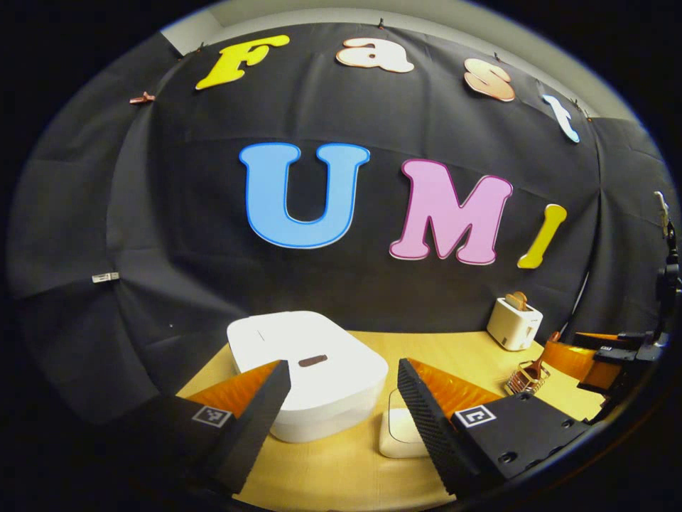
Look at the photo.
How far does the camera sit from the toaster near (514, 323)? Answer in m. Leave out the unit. 0.573
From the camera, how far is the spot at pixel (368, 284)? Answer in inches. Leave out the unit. 25.8
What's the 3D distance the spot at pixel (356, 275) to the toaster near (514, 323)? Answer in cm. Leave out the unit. 57.8
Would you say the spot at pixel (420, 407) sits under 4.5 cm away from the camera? no
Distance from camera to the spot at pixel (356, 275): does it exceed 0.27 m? yes
